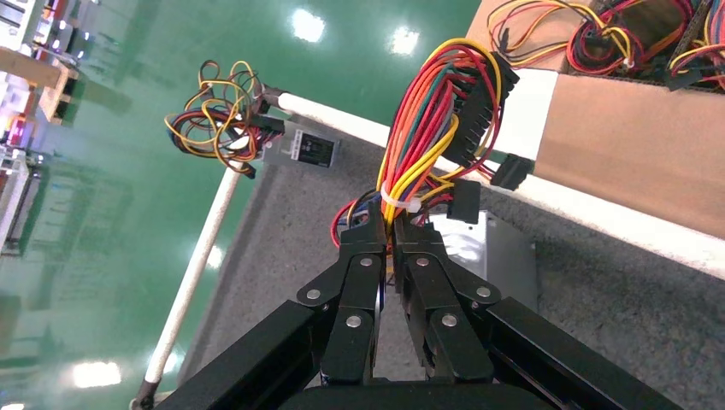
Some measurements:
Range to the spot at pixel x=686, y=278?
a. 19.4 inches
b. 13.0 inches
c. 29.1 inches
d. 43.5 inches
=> b.
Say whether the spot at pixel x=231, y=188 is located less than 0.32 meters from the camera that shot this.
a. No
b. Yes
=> a.
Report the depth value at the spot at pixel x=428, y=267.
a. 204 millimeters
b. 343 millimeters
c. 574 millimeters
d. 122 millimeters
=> d.
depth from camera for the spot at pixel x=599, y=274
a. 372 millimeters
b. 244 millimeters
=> a.
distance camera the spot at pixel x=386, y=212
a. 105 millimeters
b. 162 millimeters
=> b.
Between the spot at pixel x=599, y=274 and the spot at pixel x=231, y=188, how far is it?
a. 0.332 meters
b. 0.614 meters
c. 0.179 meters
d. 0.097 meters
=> b.
